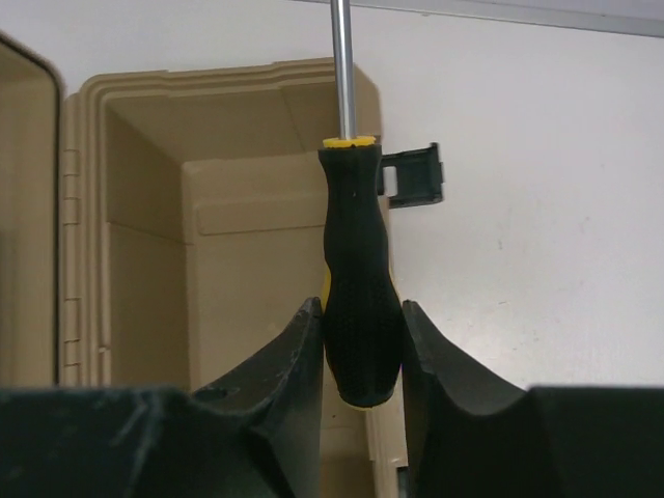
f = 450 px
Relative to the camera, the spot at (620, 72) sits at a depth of 20.8 inches.
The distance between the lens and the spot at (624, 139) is 20.4 inches.
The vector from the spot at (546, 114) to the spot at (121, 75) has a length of 18.1 inches.
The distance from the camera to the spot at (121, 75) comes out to 15.2 inches.
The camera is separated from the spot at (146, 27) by 22.6 inches.
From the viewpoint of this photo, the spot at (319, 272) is 20.4 inches away.
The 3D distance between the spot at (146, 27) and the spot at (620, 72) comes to 23.3 inches.
